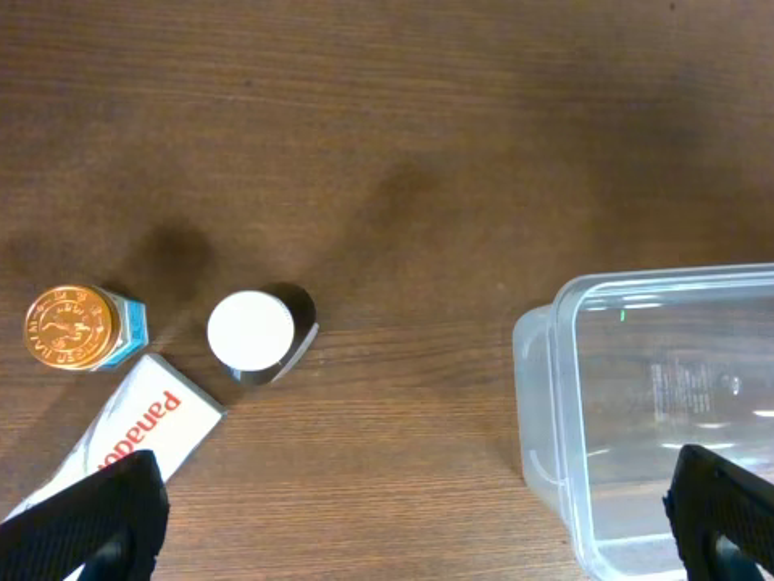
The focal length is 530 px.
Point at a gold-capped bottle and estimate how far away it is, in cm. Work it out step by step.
Pixel: (71, 328)
Endpoints: (86, 286), (86, 370)
Size in pixels = 370 − 286 = 84 px
Physical size ≈ 3.9 cm
Depth = focal length × physical size / size in pixels = 530 × 3.9 / 84 = 24.6 cm
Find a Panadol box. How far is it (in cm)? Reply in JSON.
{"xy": [131, 428], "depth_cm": 25.7}
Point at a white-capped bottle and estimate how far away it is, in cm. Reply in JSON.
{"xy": [250, 330], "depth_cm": 19.4}
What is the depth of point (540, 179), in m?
0.338
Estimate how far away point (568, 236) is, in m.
0.336
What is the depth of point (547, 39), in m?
0.351
